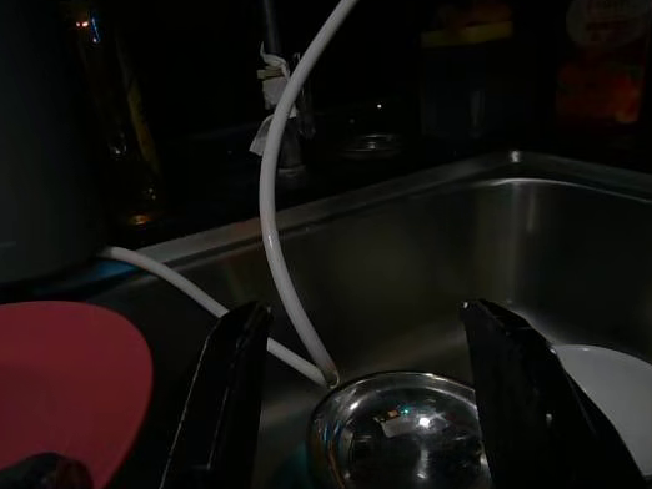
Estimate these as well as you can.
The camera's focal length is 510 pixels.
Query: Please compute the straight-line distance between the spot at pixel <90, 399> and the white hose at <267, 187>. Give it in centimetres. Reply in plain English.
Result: The segment joining the spot at pixel <90, 399> and the white hose at <267, 187> has a length of 17.1 cm.
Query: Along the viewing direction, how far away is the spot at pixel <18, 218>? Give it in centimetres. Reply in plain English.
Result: The distance from the camera to the spot at pixel <18, 218> comes out to 33.6 cm.
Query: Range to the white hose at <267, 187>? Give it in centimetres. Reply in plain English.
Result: The distance from the camera to the white hose at <267, 187> comes out to 33.7 cm.
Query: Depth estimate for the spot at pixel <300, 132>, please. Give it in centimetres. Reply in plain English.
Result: The spot at pixel <300, 132> lies at roughly 46.7 cm from the camera.
